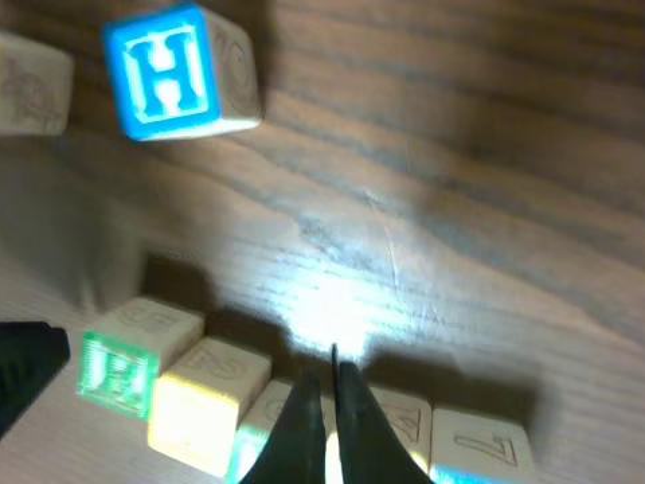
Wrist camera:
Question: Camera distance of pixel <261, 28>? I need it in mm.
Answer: Pixel <261, 28> sits about 138 millimetres away.

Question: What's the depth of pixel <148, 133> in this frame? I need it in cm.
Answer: 12.3 centimetres, roughly.

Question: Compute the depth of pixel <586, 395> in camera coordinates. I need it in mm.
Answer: Approximately 139 millimetres.

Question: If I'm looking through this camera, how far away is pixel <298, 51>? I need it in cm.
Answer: The camera is 13.7 centimetres from pixel <298, 51>.

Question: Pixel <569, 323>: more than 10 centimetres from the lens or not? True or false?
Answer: true

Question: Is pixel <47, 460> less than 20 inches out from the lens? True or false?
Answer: true

